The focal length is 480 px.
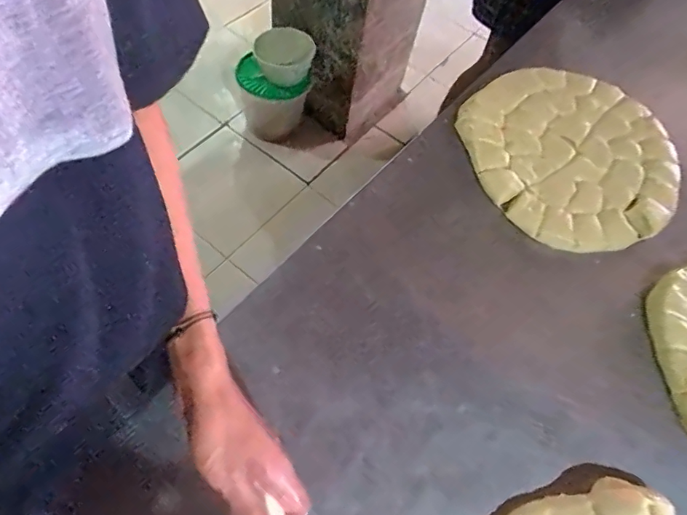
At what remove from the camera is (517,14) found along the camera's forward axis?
1.326 metres

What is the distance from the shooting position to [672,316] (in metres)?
0.616

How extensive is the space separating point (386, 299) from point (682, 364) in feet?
1.173

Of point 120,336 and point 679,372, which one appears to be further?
point 679,372

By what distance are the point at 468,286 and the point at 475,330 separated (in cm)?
7.0

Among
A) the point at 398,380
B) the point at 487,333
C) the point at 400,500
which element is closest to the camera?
the point at 400,500

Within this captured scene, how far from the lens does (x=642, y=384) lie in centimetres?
58.3

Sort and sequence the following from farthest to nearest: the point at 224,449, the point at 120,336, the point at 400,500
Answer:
the point at 400,500 → the point at 224,449 → the point at 120,336

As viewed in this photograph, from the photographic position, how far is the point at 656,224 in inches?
28.24

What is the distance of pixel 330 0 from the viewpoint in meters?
1.459

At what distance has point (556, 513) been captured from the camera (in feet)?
1.570

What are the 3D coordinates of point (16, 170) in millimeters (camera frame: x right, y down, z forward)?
(-154, -41, 222)

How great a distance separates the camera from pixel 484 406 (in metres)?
0.546

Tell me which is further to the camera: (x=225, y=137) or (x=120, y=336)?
(x=225, y=137)

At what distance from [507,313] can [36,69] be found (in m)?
0.570

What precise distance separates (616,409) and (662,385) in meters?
0.083

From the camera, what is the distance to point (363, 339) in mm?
579

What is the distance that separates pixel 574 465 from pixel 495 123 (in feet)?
1.612

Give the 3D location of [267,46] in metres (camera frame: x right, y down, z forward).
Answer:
(-0.261, -0.722, 1.638)

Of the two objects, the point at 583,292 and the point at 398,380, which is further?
the point at 583,292

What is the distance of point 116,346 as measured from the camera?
1.047 feet

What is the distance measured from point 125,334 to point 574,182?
643 millimetres

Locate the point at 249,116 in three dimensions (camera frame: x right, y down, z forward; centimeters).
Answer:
(-36.3, -54.2, 183.8)
